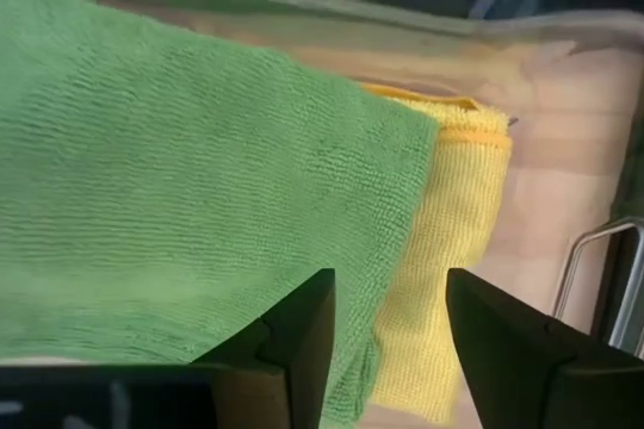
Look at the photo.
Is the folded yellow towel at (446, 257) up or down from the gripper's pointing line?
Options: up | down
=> down
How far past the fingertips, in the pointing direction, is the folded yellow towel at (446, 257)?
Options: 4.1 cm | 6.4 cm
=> 6.4 cm
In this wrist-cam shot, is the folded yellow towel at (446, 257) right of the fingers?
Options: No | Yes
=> Yes
